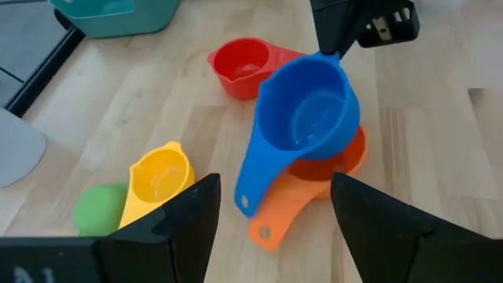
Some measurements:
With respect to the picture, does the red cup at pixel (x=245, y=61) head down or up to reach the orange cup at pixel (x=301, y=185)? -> down
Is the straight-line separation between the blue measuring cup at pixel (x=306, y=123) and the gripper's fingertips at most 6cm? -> nope
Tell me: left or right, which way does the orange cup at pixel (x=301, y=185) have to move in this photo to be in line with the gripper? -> left
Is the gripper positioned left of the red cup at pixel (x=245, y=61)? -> nope
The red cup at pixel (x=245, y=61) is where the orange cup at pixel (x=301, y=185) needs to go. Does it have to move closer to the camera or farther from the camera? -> farther
